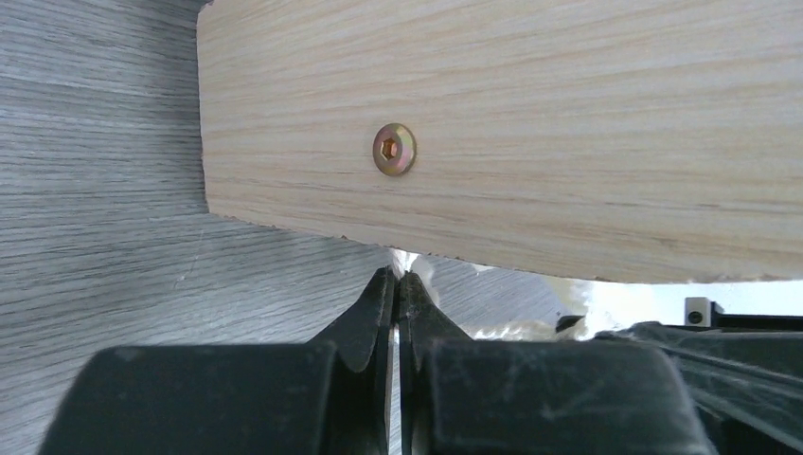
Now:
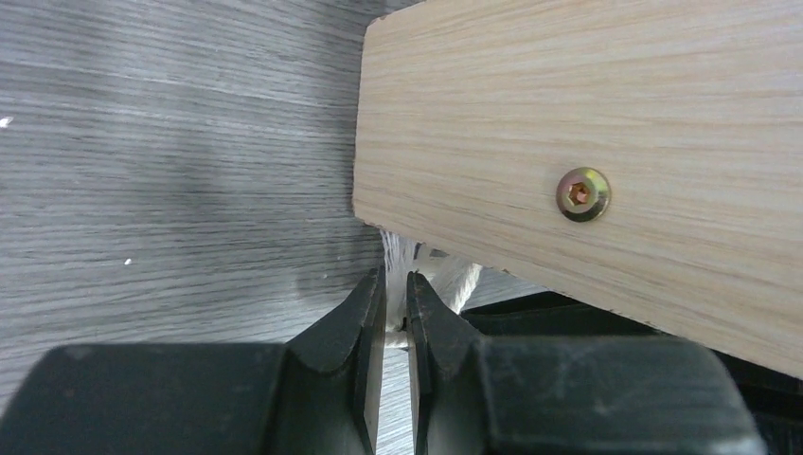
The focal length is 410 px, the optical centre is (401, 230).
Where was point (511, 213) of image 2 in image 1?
[341, 179]
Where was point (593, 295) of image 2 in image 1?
[414, 243]
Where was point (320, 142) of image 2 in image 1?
[156, 135]
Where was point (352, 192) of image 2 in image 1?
[204, 187]
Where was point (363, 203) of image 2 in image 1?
[215, 197]
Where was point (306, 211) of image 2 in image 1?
[148, 210]
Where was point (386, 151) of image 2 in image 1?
[229, 138]
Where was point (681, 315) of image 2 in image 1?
[480, 244]
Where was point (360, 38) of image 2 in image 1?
[191, 25]
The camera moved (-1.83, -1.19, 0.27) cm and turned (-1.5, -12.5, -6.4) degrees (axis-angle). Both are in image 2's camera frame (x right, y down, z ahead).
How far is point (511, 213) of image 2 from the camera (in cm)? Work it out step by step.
Match in image 1: (341, 179)
Lens distortion: small
Corrected for the turn = (341, 179) rotated by (1.5, 12.5, 6.4) degrees = (437, 167)
Disparity in x = 437 - 511 = -74 px
Pixels from centre = 437 - 401 = 36 px
Depth = (focal length * move right - pixels from centre * move ahead) / disparity = (410 * (-1.83) - 36 * 0.27) / (-74) = (-750.3 - 9.72) / (-74) = -760.02 / (-74) = 10.3 cm
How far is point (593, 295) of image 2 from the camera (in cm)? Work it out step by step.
Match in image 1: (414, 243)
Lens distortion: small
Corrected for the turn = (414, 243) rotated by (1.5, 12.5, 6.4) degrees = (504, 239)
Disparity in x = 504 - 593 = -89 px
Pixels from centre = 504 - 401 = 103 px
Depth = (focal length * move right - pixels from centre * move ahead) / disparity = (410 * (-1.83) - 103 * 0.27) / (-89) = (-750.3 - 27.81) / (-89) = -778.11 / (-89) = 8.7 cm
